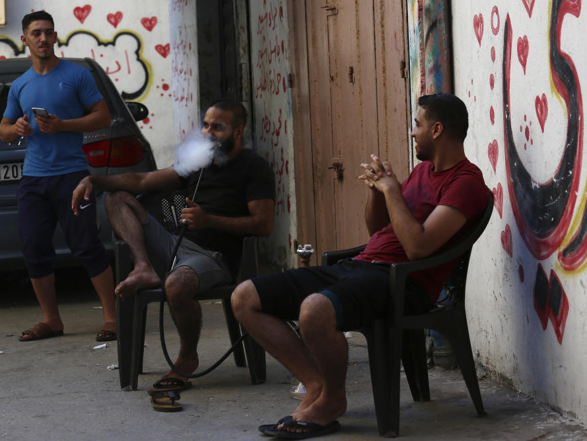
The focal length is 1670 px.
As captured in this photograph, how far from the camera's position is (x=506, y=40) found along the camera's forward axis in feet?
24.0

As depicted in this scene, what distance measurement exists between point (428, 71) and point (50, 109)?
2865mm

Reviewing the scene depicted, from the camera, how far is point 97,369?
9136 millimetres

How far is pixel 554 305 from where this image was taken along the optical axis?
6.60 m

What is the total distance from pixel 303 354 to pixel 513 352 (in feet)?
3.87

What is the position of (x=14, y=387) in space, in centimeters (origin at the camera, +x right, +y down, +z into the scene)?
(-142, 85, 853)

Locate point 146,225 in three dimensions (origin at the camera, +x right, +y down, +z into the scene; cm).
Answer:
(-75, 3, 849)

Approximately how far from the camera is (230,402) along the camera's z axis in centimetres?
774

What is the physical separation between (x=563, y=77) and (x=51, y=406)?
117 inches

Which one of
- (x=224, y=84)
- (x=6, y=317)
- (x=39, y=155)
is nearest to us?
(x=39, y=155)

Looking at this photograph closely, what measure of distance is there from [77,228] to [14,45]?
1200cm

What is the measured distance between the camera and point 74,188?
10.5 m

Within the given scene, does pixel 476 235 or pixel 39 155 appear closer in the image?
pixel 476 235

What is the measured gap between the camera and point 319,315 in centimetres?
634

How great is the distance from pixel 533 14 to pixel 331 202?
6001 millimetres

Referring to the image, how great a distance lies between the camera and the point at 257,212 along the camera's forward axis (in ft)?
27.7

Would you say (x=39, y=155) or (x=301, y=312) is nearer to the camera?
(x=301, y=312)

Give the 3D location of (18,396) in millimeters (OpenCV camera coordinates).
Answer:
(-1350, 861, 8193)

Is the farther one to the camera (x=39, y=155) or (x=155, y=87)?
(x=155, y=87)

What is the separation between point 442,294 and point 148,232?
1.67 meters

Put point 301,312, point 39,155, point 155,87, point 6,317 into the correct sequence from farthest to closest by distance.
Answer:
point 155,87 → point 6,317 → point 39,155 → point 301,312

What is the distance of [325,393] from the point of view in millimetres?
6567

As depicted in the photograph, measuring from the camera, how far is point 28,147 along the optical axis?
35.0 feet
